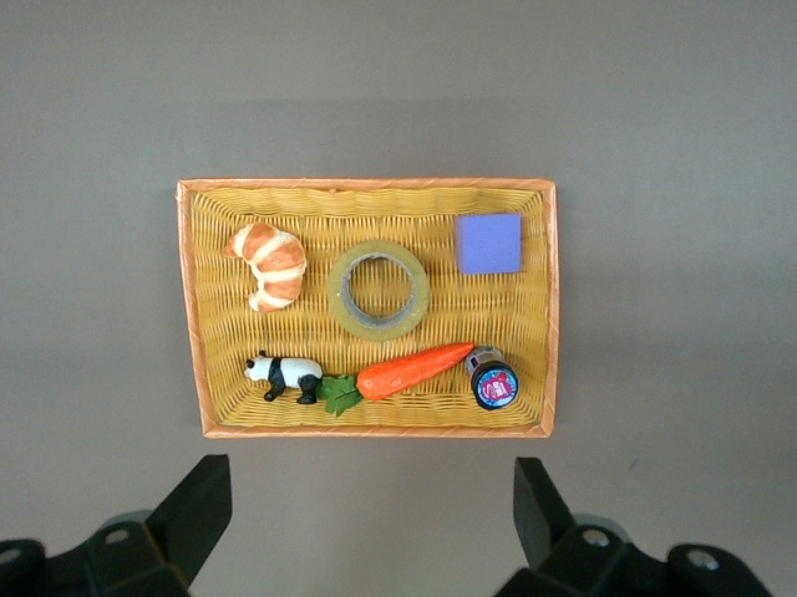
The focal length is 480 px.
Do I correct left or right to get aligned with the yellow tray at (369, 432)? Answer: left
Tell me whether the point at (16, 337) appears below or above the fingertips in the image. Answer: above
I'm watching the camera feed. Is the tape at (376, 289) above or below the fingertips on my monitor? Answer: above
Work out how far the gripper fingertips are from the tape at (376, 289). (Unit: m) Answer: 0.419
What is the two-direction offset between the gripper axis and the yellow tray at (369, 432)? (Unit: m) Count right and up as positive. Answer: (-0.027, -0.113)
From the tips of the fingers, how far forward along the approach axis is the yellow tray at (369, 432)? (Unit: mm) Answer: 365
